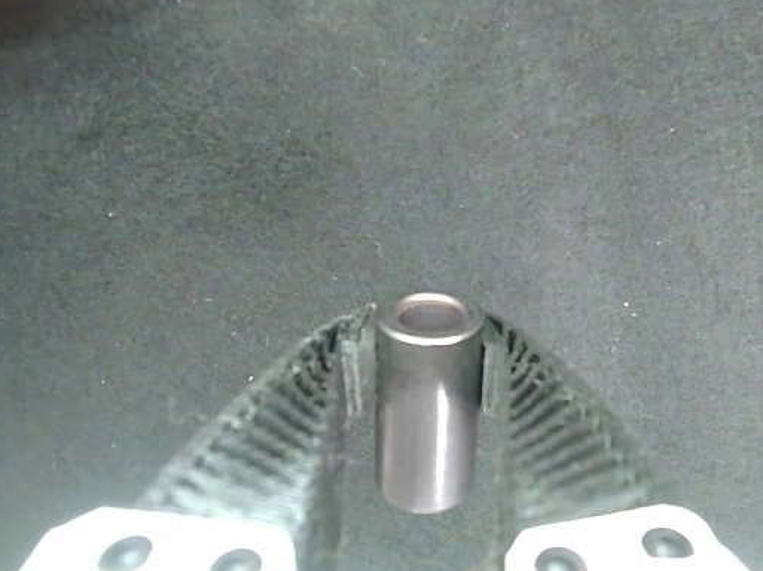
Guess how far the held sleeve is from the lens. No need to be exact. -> 5 in.
